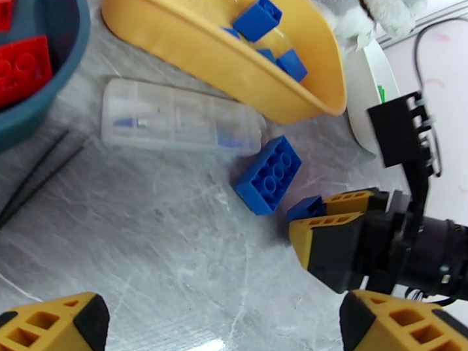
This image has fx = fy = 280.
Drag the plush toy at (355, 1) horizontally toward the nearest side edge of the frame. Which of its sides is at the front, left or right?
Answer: Right
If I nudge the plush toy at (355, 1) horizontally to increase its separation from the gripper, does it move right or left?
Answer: Right
